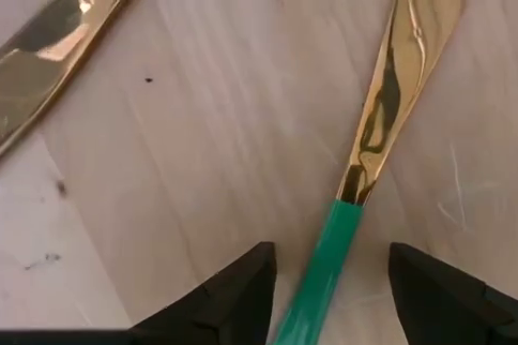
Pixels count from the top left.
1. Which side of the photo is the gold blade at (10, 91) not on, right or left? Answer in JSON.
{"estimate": "right"}
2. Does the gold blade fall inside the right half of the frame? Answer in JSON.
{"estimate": "no"}
